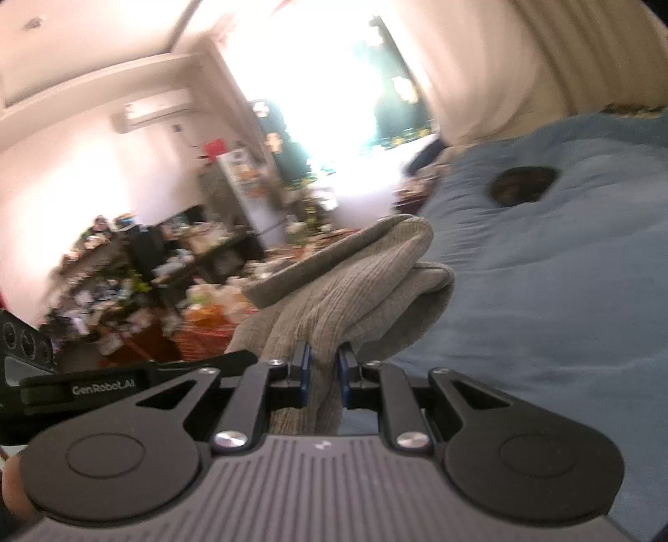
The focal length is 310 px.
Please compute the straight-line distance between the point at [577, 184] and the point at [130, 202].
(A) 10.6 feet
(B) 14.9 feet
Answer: (A) 10.6 feet
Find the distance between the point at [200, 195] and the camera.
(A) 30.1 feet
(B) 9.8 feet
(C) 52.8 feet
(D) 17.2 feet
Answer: (B) 9.8 feet
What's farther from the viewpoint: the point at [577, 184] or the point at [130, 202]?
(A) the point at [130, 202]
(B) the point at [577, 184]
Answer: (A) the point at [130, 202]
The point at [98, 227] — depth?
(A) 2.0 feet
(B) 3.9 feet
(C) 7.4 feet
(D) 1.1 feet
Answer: (C) 7.4 feet
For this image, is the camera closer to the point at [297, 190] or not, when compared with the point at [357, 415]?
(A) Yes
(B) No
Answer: (B) No
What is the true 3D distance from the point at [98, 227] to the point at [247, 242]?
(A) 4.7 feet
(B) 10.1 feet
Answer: (A) 4.7 feet
